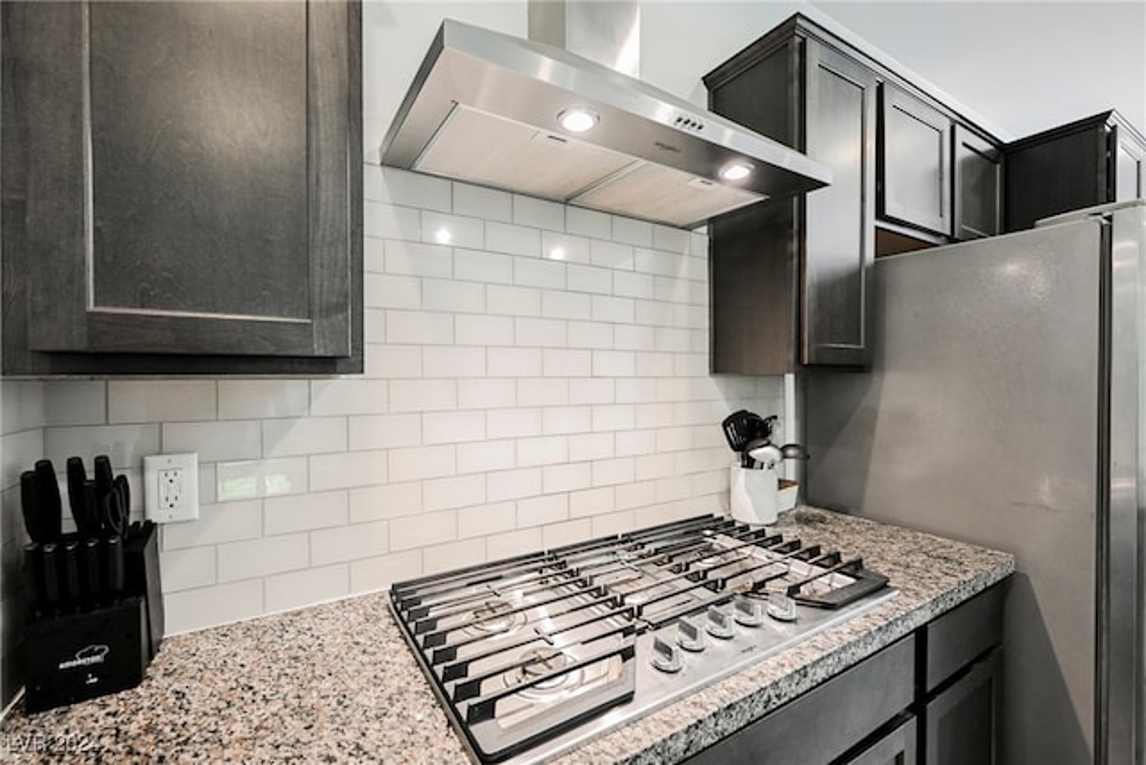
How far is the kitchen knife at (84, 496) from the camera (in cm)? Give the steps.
Edge pixels: (78, 456), (86, 535)
True size across the line of sight ≈ 13.1 cm
Size in the image = √((86 − 78)² + (535 − 456)²) = 79 px
Focal length ≈ 520 px
Distance from the camera = focal length × true size ÷ size in the image = 520 × 13.1 ÷ 79 = 86.2 cm
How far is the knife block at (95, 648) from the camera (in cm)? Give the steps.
Edge pixels: (23, 670), (148, 640)
True size across the line of sight ≈ 19.9 cm
Size in the image = √((148 − 23)² + (670 − 640)²) = 129 px
Distance from the camera = focal length × true size ÷ size in the image = 520 × 19.9 ÷ 129 = 80.2 cm
